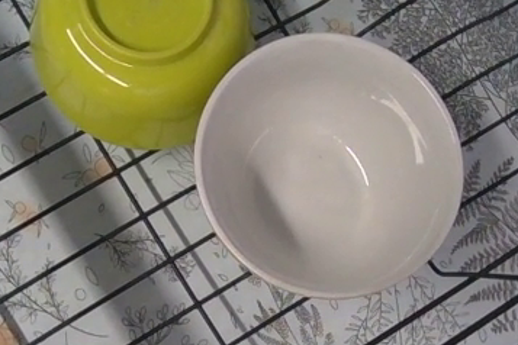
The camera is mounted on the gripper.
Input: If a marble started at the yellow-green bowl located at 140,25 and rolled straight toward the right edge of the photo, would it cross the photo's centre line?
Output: Yes.
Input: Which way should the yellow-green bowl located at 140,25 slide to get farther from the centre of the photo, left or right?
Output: Left.
